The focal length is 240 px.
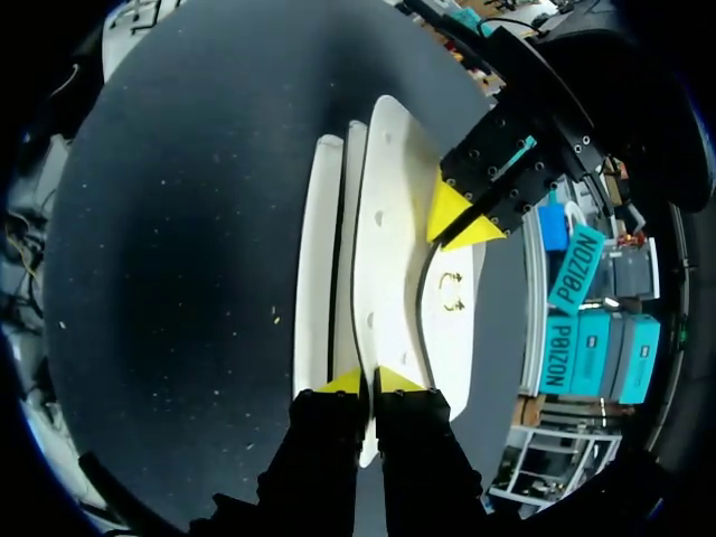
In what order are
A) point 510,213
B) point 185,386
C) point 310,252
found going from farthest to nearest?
point 310,252
point 510,213
point 185,386

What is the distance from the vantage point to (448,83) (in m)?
0.316

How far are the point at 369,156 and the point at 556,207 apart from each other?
996 mm

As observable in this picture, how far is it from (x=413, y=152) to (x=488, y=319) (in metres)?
0.259

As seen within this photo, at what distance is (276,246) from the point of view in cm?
12.6

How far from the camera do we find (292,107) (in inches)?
5.14

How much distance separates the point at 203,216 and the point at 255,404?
106 mm

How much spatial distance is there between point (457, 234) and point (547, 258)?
955mm

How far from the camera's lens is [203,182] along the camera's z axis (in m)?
0.097

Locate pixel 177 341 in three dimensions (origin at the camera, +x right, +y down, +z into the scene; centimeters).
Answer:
(-9.6, 3.1, 8.6)

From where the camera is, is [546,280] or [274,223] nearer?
[274,223]

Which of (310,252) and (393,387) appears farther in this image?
(310,252)

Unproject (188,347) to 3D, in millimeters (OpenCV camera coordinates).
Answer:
(-91, 35, 90)

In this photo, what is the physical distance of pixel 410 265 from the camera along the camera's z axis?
12.7cm

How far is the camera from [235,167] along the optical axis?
109 millimetres

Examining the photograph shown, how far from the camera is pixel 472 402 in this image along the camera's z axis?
276mm

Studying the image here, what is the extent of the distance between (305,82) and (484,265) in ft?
0.992

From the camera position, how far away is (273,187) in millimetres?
124

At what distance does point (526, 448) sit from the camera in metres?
1.868

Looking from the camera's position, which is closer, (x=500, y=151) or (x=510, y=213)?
(x=500, y=151)

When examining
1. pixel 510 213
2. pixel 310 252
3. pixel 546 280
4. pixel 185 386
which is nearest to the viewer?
pixel 185 386

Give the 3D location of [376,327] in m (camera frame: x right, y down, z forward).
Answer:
(0.003, 0.022, 0.108)

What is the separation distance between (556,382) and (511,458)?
9.060ft
